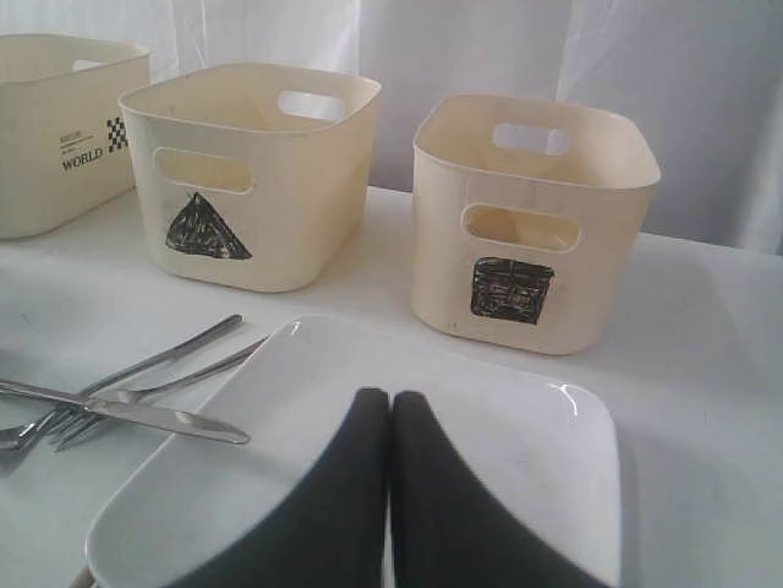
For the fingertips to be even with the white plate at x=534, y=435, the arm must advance 21.1 centimetres.
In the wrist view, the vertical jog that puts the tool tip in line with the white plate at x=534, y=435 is 15.2 centimetres down.
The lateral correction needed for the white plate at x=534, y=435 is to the right.
